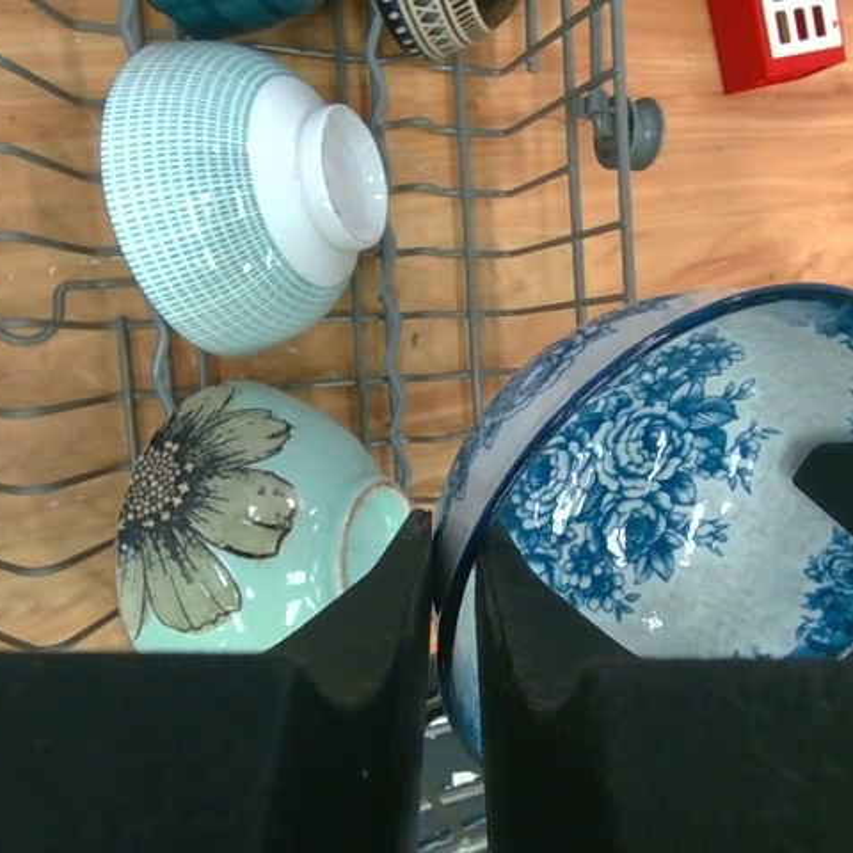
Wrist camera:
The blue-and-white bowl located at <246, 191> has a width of 9.2 cm.
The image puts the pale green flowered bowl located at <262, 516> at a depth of 24.3 cm.
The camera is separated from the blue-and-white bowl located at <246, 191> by 23.8 cm.
